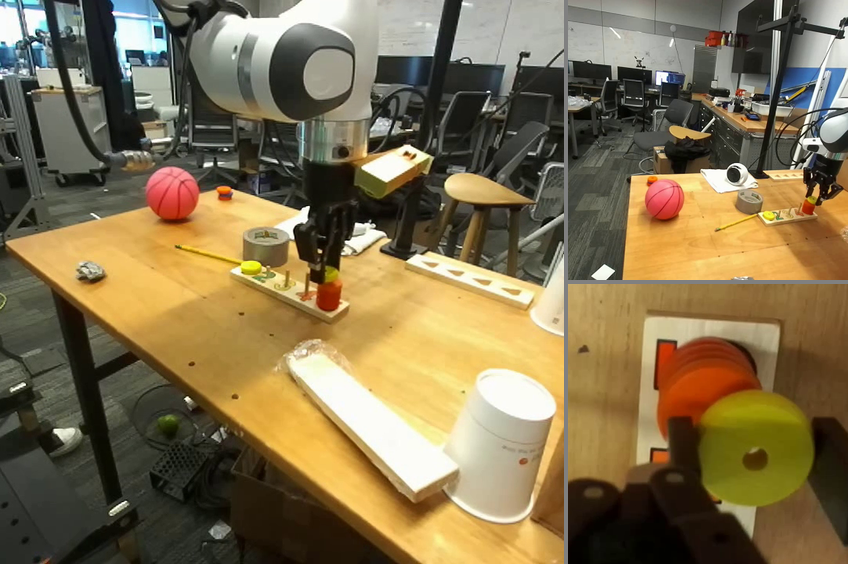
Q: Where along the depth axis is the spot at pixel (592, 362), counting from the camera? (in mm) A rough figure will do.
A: 226 mm
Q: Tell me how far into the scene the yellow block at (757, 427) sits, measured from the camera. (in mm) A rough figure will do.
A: 163 mm
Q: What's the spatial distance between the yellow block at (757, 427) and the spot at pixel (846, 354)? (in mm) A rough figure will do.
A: 85 mm
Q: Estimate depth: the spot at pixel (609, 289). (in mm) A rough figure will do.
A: 214 mm
